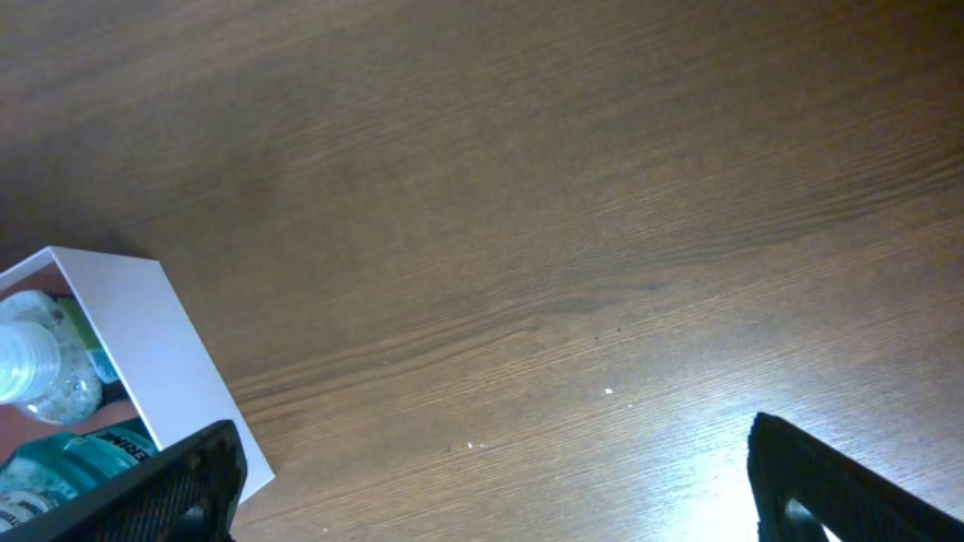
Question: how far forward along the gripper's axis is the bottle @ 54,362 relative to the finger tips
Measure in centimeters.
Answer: 14.2

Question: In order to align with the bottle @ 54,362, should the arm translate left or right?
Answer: left

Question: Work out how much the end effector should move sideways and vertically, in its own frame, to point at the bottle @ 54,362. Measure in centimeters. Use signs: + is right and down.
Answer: [-22.7, 8.2]

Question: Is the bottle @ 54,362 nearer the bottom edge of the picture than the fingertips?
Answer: no

